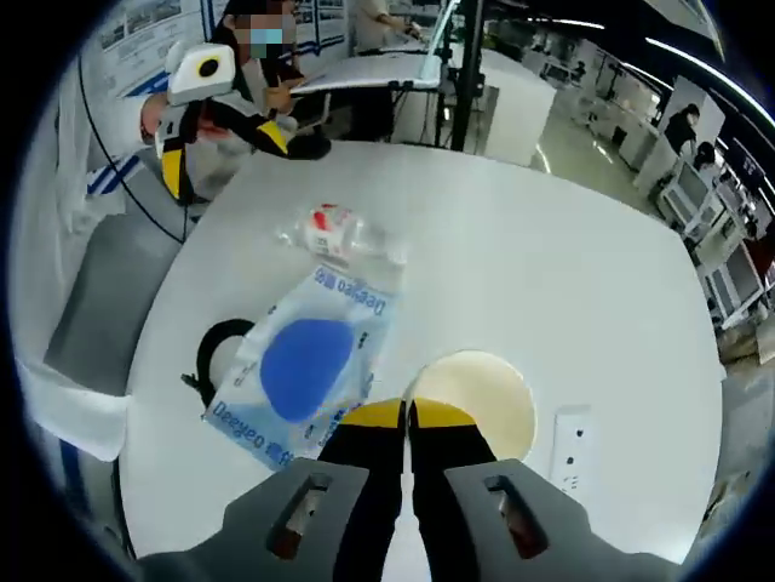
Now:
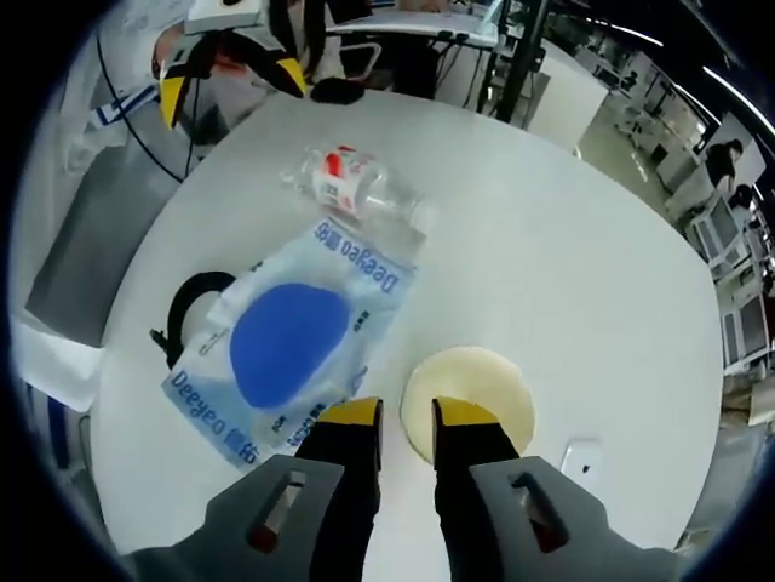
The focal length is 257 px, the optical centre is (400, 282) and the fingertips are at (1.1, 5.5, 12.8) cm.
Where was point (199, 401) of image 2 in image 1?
[240, 423]
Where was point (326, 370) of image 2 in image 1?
[341, 383]
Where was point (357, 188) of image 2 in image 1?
[343, 237]
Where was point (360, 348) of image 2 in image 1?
[365, 362]
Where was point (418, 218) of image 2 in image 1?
[395, 253]
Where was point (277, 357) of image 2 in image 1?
[301, 377]
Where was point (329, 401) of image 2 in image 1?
[348, 407]
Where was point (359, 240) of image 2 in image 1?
[350, 278]
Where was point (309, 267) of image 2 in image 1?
[314, 305]
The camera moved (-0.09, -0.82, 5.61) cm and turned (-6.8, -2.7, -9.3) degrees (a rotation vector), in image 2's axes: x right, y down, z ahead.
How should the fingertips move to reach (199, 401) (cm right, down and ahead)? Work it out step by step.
In image 1: (240, 423)
Lens distortion: too large to triangulate
Depth by eye ≈ 13.2 cm
Right of the camera ≈ -15.0 cm
Down from the camera ≈ 8.9 cm
Offset = (right, down, depth) - fingertips = (-15.0, 8.9, 13.2) - (1.1, 5.5, 12.8) = (-16.1, 3.4, 0.4) cm
If I closed now, would that point be between the fingertips? no
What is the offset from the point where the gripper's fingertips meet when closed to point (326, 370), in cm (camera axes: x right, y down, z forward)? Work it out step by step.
In image 1: (341, 383)
Lens distortion: too large to triangulate
Depth by eye ≈ 17.8 cm
Right of the camera ≈ -5.5 cm
Down from the camera ≈ 6.5 cm
Offset = (right, down, depth) - fingertips = (-5.5, 6.5, 17.8) - (1.1, 5.5, 12.8) = (-6.6, 1.0, 5.0) cm
If I closed now, would that point be between the fingertips? no
